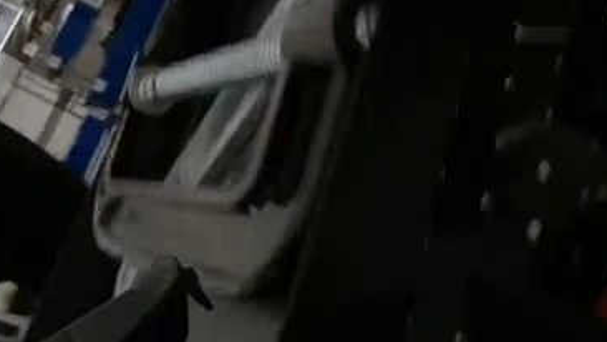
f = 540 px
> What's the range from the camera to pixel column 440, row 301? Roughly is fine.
0.22 m
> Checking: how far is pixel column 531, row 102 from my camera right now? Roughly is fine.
0.27 m
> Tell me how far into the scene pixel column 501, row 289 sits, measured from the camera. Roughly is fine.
0.10 m
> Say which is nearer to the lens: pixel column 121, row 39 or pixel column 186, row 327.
pixel column 186, row 327
